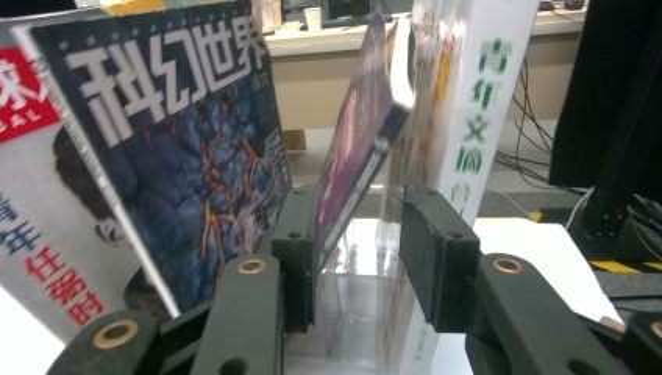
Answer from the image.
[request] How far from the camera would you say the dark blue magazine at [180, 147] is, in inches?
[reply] 8.0 inches
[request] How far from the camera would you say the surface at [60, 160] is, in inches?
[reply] 8.8 inches
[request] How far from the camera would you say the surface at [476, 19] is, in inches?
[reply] 3.8 inches
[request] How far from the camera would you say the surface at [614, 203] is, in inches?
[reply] 46.1 inches
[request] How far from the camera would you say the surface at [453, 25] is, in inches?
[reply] 4.7 inches
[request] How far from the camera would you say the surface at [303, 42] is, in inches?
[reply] 53.8 inches
